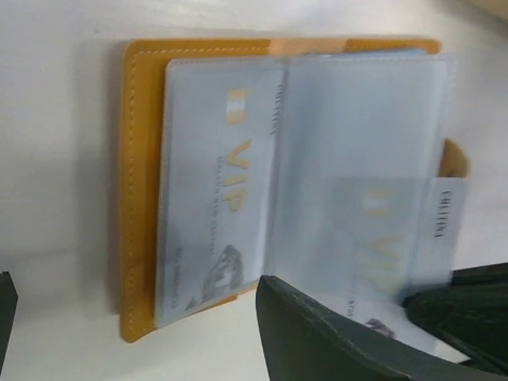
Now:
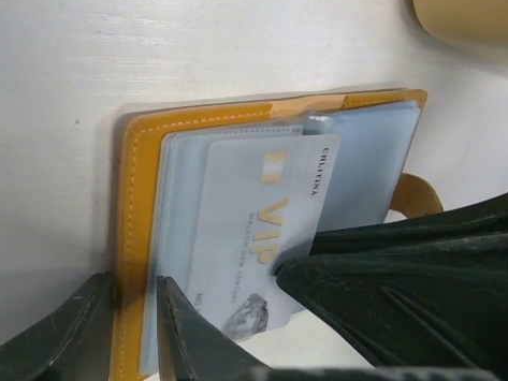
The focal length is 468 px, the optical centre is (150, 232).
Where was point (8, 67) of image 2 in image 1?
out of view
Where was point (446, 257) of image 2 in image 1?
moved
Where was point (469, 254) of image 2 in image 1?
moved
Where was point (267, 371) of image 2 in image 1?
on the gripper
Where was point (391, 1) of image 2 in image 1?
out of view
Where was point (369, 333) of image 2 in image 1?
moved
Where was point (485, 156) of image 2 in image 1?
out of view
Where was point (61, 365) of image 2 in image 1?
on the gripper
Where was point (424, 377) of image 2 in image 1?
on the gripper
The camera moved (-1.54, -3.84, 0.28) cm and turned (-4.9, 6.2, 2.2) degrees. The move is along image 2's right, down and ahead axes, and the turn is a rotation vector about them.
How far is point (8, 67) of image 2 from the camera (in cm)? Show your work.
In image 1: out of view, so can't triangulate
Depth ≈ 10.5 cm
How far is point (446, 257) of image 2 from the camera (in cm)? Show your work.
In image 1: it moved, so can't triangulate
Depth ≈ 15.2 cm
